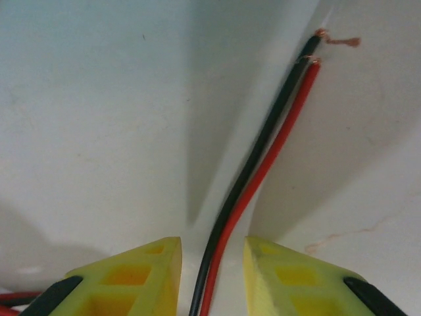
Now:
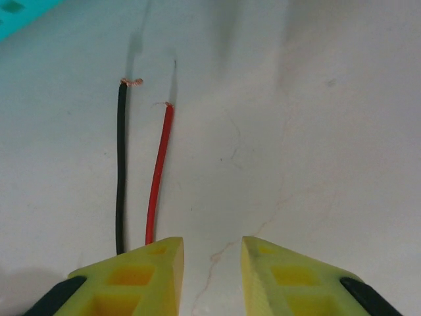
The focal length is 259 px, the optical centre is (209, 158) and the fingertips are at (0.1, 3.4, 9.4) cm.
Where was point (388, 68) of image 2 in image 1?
out of view
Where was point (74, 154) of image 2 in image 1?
[144, 95]
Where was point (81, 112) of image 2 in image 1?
[161, 38]
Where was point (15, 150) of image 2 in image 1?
[64, 81]
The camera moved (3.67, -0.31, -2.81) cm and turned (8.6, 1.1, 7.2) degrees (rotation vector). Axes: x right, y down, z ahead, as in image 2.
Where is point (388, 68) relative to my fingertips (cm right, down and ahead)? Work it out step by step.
Same point in image 1: out of view, so can't triangulate
Estimated depth ≈ 10.1 cm
Right of the camera = (x − centre x) × depth ÷ focal length = (388 − 209) × 10.1 ÷ 259 = 7.0 cm
Down from the camera = (y − centre y) × depth ÷ focal length = (68 − 158) × 10.1 ÷ 259 = -3.5 cm
Offset = (right, down, depth) − fingertips = (7.0, -3.5, 10.1) − (0.1, 3.4, 9.4) = (6.9, -6.9, 0.7) cm
Would closing now pinch that exact spot? no
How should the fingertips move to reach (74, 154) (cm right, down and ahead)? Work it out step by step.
Same point in image 1: (144, 95)
Lens distortion: small
With the camera's turn undone = (144, 95) rotated by (-8.6, -1.1, -7.2) degrees = (135, 143)
Shift in x = 135 − 74 = 61 px
Pixels from centre = 135 − 209 = -74 px
Depth = (focal length × move right − pixels from centre × move ahead) ÷ shift = (259 × 3.67 − (-74) × (-2.81)) ÷ 61 = (950.53 − 207.94) ÷ 61 = 742.59 ÷ 61 = 12.2 cm
Right of the camera = (x − centre x) × depth ÷ focal length = (74 − 209) × 12.2 ÷ 259 = -6.4 cm
Down from the camera = (y − centre y) × depth ÷ focal length = (154 − 158) × 12.2 ÷ 259 = -0.2 cm
Offset = (right, down, depth) − fingertips = (-6.4, -0.2, 12.2) − (0.1, 3.4, 9.4) = (-6.5, -3.6, 2.8) cm
Would closing now pinch that exact spot? no
